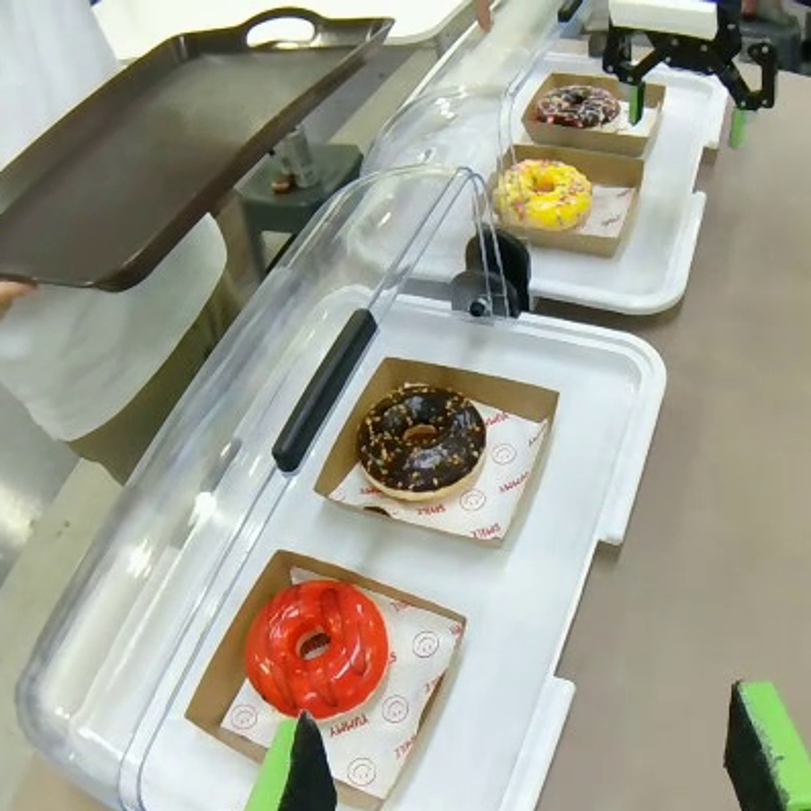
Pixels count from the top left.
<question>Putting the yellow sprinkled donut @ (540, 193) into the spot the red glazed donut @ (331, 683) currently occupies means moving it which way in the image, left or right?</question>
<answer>Left.</answer>
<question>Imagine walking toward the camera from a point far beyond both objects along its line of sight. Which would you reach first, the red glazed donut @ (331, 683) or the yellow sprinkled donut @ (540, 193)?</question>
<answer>The yellow sprinkled donut.</answer>
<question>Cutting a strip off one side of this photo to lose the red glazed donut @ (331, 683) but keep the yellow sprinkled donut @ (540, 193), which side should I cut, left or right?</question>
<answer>Left.</answer>
